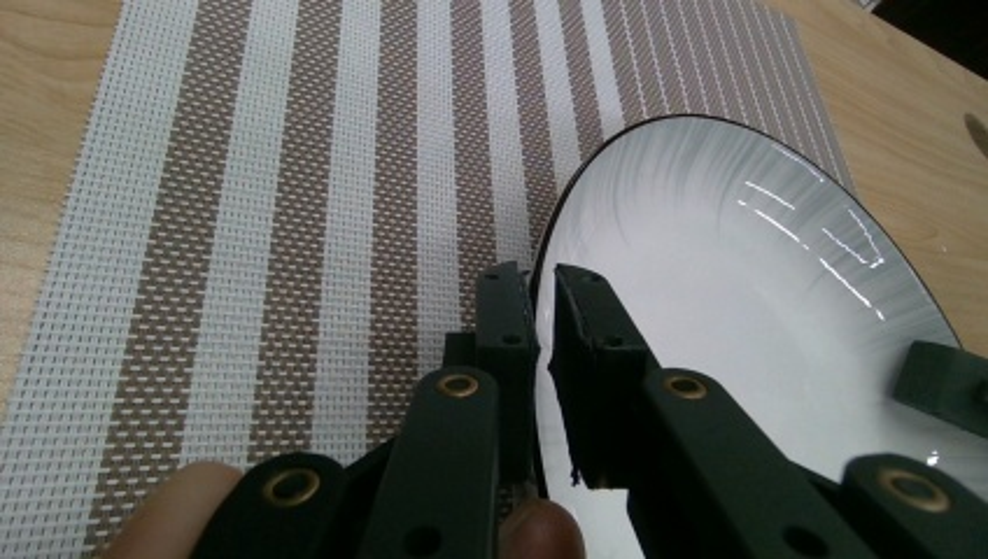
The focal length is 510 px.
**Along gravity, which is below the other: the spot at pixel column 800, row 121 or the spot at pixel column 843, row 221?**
It's the spot at pixel column 800, row 121.

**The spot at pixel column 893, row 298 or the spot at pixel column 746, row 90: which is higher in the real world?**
The spot at pixel column 893, row 298 is higher.

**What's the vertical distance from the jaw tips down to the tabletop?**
The tips are 20 millimeters up.

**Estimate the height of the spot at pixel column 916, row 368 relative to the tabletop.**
Its height is 24 millimeters.

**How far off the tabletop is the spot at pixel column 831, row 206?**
Its height is 28 millimeters.

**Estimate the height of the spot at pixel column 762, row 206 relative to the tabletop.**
It's 17 millimeters up.

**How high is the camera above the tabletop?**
It's 112 millimeters up.

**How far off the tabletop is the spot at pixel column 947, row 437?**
It's 23 millimeters up.

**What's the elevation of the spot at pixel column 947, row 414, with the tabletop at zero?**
It's 28 millimeters up.

